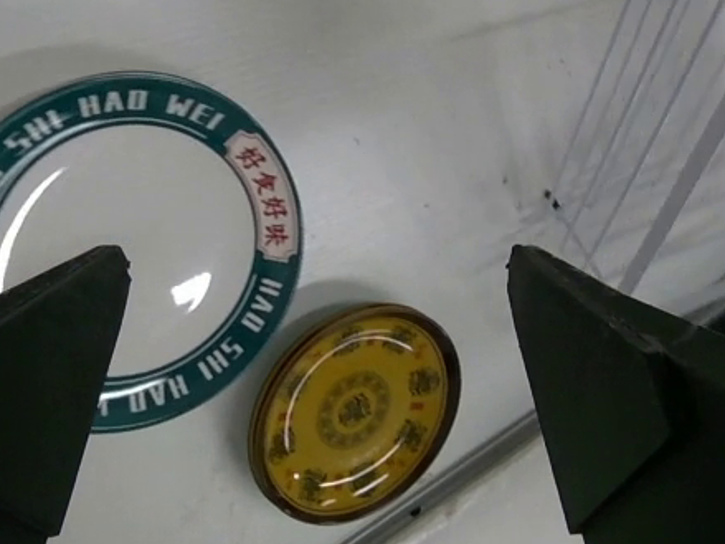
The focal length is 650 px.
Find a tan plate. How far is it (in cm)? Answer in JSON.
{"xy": [354, 412], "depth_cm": 42.3}
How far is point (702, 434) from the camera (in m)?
0.072
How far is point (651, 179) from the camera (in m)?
0.556
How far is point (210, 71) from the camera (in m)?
0.342
